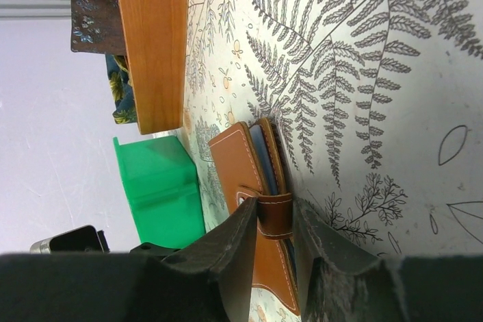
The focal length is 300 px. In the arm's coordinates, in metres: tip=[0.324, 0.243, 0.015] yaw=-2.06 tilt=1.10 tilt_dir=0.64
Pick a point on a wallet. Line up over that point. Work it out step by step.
Wallet: pixel (244, 150)
Spot straight below the gripper: (274, 204)
Gap right in the image ≈ -0.023 m
Gap up in the image ≈ 0.022 m
Image right, in the arm's axes = (cos(yaw), sin(yaw)) = (cos(-2.06), sin(-2.06)) = (-0.470, -0.883)
Image up, in the arm's axes = (-sin(yaw), cos(yaw)) = (0.883, -0.470)
Move = gap right * image right + gap up * image up = -0.023 * (-0.470, -0.883) + 0.022 * (0.883, -0.470) = (0.030, 0.010) m
Goal = tip + move = (0.324, 0.243) + (0.030, 0.010) = (0.354, 0.253) m
Length of the move = sqrt(0.030^2 + 0.010^2) = 0.032 m
Already lined up (within 0.02 m)? 0.032 >= 0.02, so no
